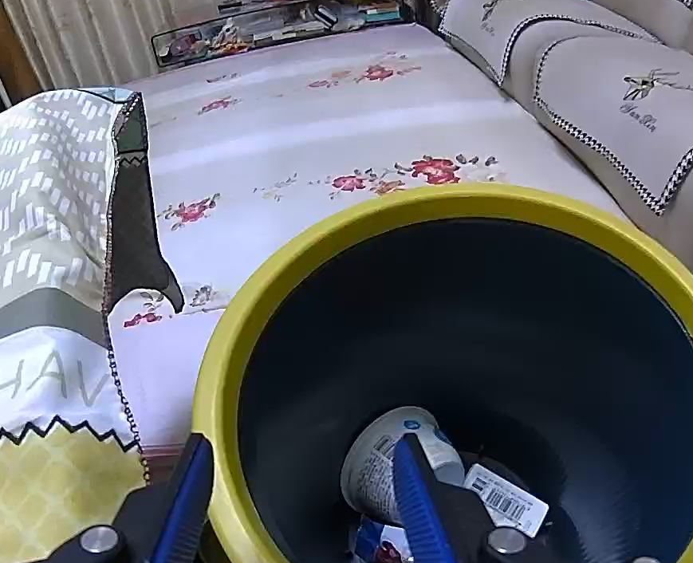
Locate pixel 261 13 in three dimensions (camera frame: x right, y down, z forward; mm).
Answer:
(-385, -1326, 2130)

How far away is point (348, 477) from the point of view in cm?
32.2

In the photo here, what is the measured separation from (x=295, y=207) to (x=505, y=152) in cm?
54.9

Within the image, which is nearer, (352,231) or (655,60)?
(352,231)

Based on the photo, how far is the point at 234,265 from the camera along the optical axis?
959 mm

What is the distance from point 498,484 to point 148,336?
2.285ft

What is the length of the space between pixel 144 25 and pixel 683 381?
279.8 cm

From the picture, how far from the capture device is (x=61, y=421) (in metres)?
0.128

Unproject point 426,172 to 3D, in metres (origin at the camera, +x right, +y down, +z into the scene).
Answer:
(0.190, -0.258, 1.134)

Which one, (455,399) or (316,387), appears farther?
(455,399)

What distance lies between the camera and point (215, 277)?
0.942 metres

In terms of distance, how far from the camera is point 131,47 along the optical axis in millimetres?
2284

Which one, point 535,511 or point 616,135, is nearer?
point 535,511

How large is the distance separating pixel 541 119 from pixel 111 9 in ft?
7.333

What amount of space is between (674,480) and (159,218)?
115.9cm

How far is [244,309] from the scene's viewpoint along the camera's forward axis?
210 mm

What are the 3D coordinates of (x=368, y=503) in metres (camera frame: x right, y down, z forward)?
(0.017, 0.151, 0.311)

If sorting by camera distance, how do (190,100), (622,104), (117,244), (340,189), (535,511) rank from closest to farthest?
(535,511) → (117,244) → (622,104) → (340,189) → (190,100)

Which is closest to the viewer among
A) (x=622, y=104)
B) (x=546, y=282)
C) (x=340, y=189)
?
(x=546, y=282)

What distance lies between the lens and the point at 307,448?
0.267 metres

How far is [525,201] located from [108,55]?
2740 millimetres

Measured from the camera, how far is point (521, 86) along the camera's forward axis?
1263 millimetres

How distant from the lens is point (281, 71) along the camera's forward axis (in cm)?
178.3
